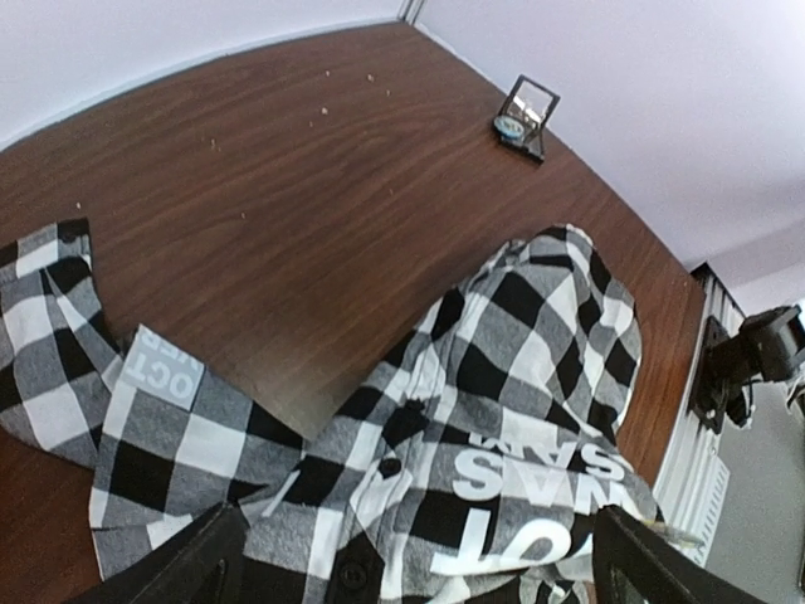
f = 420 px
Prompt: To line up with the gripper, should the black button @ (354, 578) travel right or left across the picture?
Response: right

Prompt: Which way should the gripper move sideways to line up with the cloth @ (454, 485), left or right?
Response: right

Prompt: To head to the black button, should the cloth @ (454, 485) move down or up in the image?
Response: down

